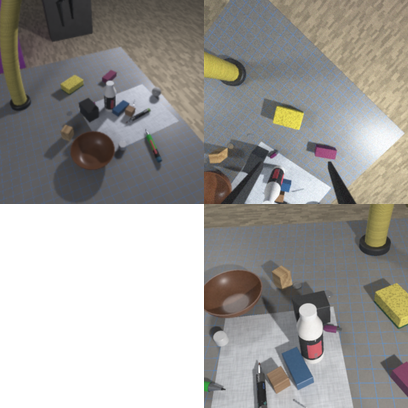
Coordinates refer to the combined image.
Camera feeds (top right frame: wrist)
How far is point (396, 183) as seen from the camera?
3.639 ft

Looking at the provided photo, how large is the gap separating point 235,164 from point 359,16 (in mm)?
1339

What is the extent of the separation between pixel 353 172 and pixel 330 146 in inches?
5.82

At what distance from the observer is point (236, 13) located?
39.9 cm

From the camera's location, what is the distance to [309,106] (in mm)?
419

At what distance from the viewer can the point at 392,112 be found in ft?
3.517

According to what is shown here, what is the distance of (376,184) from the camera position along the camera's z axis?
1104 mm

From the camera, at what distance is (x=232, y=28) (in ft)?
1.313

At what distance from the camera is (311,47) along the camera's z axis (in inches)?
16.15

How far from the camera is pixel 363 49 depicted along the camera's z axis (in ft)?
3.408

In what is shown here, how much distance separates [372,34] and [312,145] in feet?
3.582

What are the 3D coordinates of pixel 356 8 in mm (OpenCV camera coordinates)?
(415, -761, 1022)

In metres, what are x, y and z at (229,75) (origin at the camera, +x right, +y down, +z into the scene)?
(-0.230, -0.076, 0.343)
